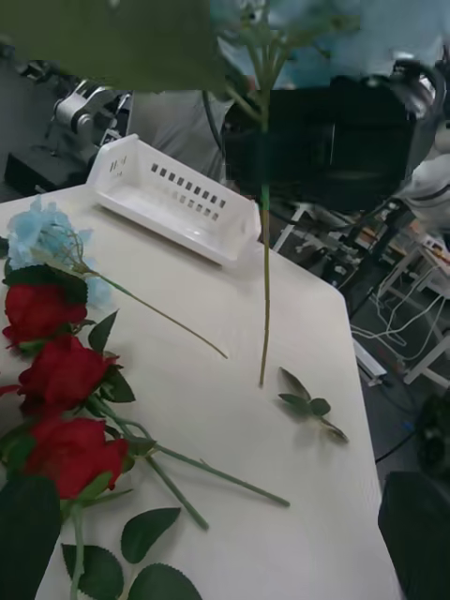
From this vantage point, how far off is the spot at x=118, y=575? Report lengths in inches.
10.4 in

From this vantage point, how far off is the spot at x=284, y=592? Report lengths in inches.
13.0 in

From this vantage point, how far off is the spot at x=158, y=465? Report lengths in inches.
14.5 in

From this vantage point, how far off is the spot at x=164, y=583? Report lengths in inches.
10.0 in

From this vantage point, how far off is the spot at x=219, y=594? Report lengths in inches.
11.9 in

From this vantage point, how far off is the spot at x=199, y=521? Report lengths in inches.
13.4 in

